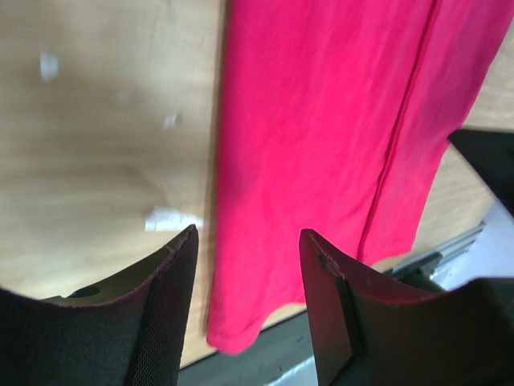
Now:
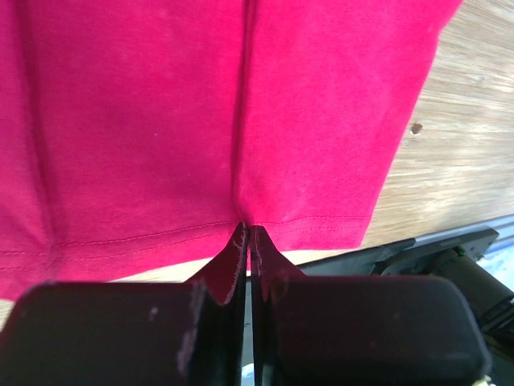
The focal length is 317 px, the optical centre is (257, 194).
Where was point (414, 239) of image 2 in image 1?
[392, 268]
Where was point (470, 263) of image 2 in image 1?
[426, 279]
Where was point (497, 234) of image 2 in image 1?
[441, 256]
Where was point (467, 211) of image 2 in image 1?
[421, 245]
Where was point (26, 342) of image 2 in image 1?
on the gripper
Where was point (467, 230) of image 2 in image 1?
[421, 256]
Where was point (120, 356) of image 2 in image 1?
on the gripper
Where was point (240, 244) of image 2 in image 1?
on the gripper
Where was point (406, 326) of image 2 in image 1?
on the gripper
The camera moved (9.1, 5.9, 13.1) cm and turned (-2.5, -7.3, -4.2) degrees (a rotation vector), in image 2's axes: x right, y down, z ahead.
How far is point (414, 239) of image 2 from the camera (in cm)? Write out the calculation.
Match in image 1: (392, 268)
Lens distortion: small
With the camera's turn undone = (392, 268) rotated by (2.5, 7.3, 4.2) degrees = (435, 270)
Parallax in y = 270 − 239 = 31 px
Pixels from centre = 270 − 194 = 76 px
Depth = (focal length × move down − pixels from centre × move ahead) / parallax = (317 × 5.9 − 76 × 13.1) / 31 = (1870.3 − 995.6) / 31 = 874.7 / 31 = 28.2 cm
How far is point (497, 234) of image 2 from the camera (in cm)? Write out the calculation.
Match in image 1: (441, 256)
Lens distortion: small
With the camera's turn undone = (441, 256) rotated by (2.5, 7.3, 4.2) degrees = (492, 262)
Parallax in y = 262 − 234 = 28 px
Pixels from centre = 262 − 194 = 68 px
Depth = (focal length × move down − pixels from centre × move ahead) / parallax = (317 × 5.9 − 68 × 13.1) / 28 = (1870.3 − 890.8) / 28 = 979.5 / 28 = 35.0 cm
